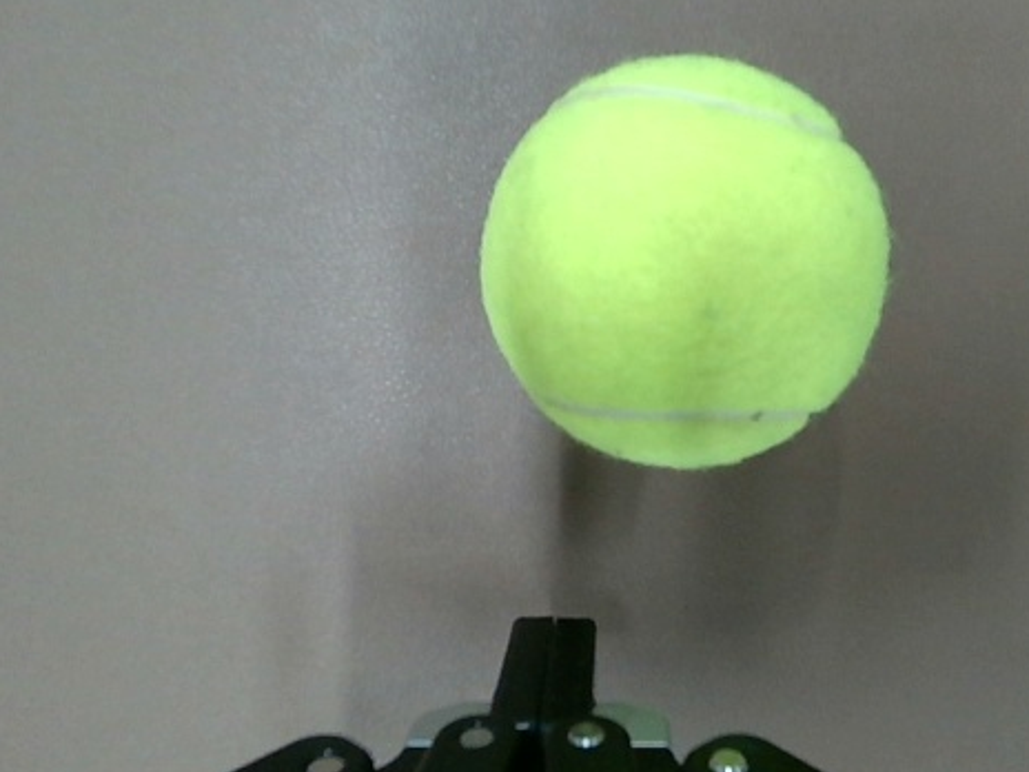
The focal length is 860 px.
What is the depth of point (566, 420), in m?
0.14
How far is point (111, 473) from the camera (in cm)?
17.5
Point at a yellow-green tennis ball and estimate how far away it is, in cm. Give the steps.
Pixel: (684, 245)
Edge pixels: (685, 56), (685, 466)
Size in the image = 466 − 56 = 410 px
Physical size ≈ 6.2 cm
Distance = focal length × physical size ÷ size in the image = 860 × 6.2 ÷ 410 = 13.0 cm
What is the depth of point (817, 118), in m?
0.13
